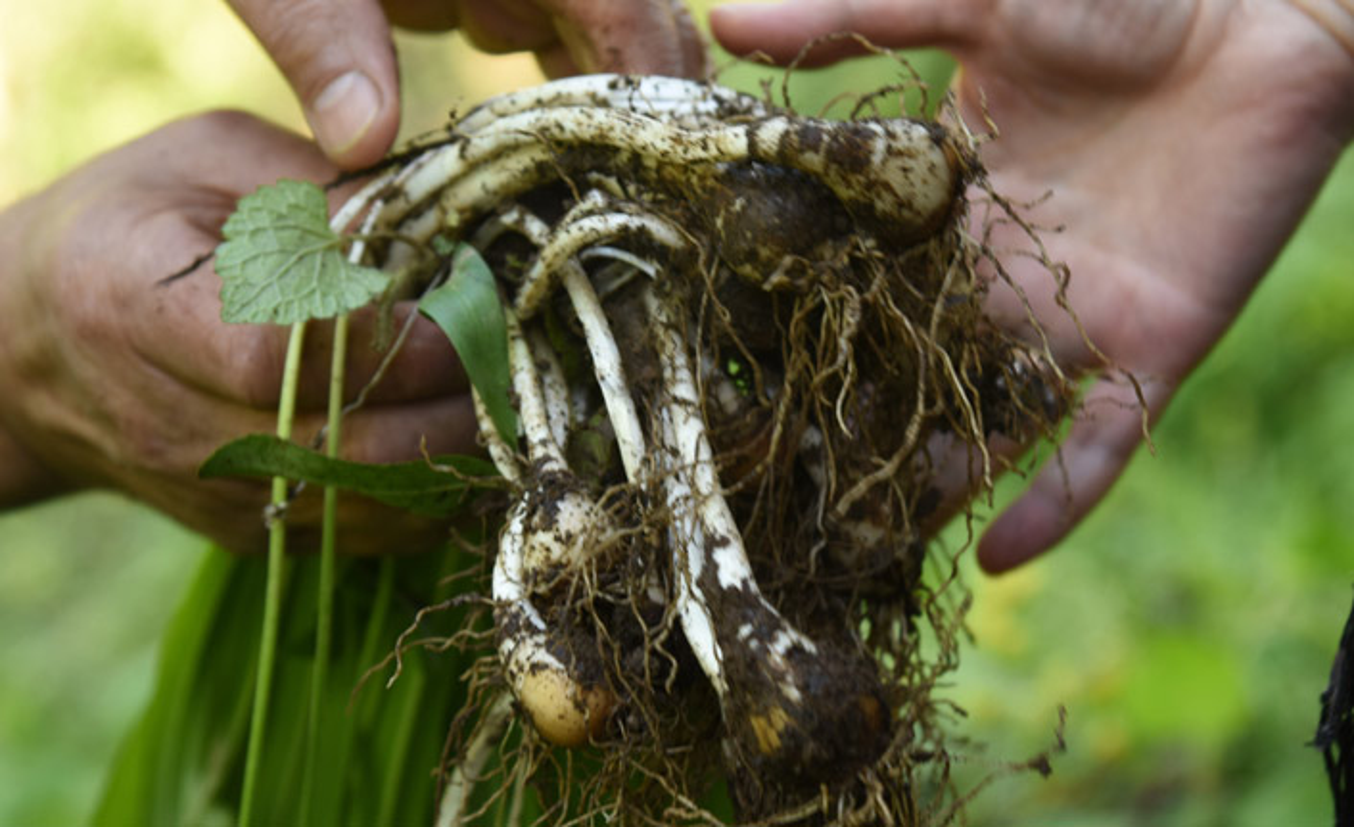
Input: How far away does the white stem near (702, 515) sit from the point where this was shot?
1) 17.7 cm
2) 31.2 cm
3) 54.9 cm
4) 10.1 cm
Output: 2) 31.2 cm
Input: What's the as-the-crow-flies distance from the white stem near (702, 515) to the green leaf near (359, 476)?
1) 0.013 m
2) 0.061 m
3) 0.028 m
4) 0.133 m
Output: 2) 0.061 m
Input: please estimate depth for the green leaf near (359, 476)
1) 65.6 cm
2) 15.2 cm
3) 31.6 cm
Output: 3) 31.6 cm
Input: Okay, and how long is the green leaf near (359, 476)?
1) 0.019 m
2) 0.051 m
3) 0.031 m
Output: 2) 0.051 m
